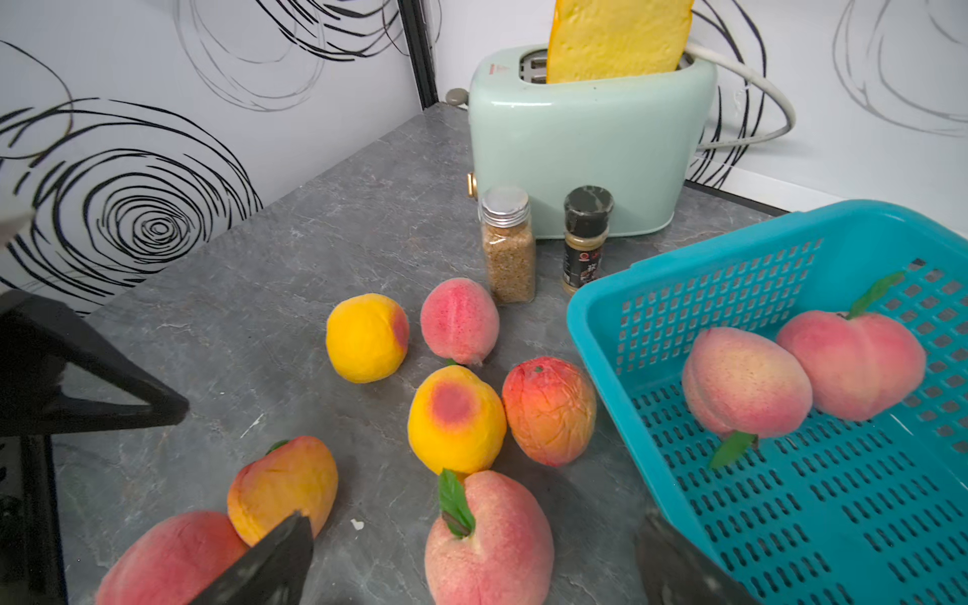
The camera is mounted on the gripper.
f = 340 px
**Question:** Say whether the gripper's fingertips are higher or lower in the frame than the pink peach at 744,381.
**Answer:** lower

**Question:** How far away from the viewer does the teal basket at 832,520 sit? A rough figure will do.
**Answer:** approximately 0.23 metres

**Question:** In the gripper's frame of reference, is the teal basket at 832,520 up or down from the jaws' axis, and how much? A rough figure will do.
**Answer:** 0.14 metres down

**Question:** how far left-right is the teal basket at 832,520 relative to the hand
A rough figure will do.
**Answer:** 0.24 metres right

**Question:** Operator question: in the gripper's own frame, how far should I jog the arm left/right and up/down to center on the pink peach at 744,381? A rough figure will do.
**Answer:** 0.18 metres right and 0.05 metres down

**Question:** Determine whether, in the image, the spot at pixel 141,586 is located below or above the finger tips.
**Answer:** below

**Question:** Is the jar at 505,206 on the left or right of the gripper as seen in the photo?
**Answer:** right

